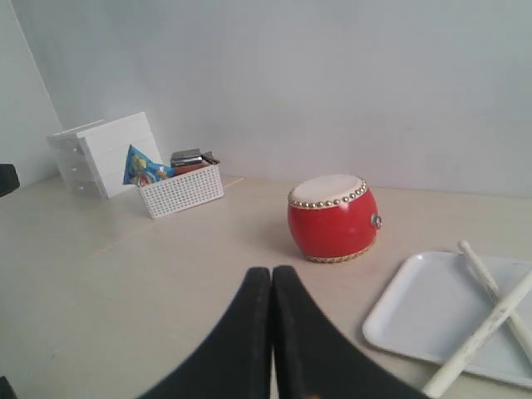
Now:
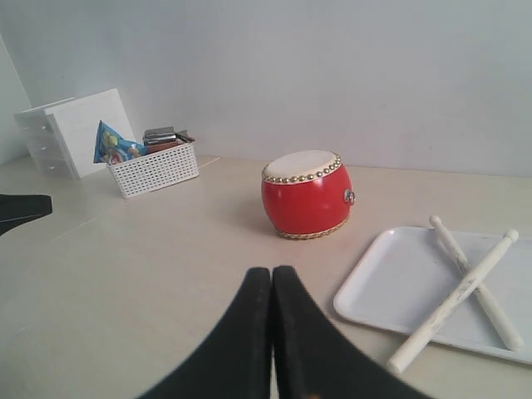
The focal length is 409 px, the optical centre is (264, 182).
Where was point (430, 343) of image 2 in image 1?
[462, 374]
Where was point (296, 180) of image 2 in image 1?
[322, 205]
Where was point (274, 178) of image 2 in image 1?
[300, 202]
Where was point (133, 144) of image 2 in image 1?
[161, 166]
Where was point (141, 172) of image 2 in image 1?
[168, 193]
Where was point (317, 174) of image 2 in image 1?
[344, 199]
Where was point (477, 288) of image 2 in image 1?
[509, 317]
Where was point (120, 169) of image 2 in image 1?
[148, 190]
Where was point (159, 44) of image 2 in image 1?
[185, 69]
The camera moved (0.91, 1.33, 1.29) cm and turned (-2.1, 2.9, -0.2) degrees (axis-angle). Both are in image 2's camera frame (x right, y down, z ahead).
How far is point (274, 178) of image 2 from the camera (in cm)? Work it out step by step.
Same point in image 1: (300, 202)
Lens distortion: small
Corrected for the turn = (300, 202) rotated by (2.1, -2.9, 0.2) degrees = (279, 187)
Parallax in y = 187 − 178 = 9 px, too small to triangulate
Estimated depth ≈ 60.0 cm
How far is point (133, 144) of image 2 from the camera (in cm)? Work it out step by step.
Same point in image 1: (161, 166)
Lens distortion: small
Corrected for the turn = (161, 166) rotated by (2.1, -2.9, 0.2) degrees = (139, 150)
Parallax in x = 139 − 133 = 6 px, too small to triangulate
Estimated depth ≈ 99.4 cm
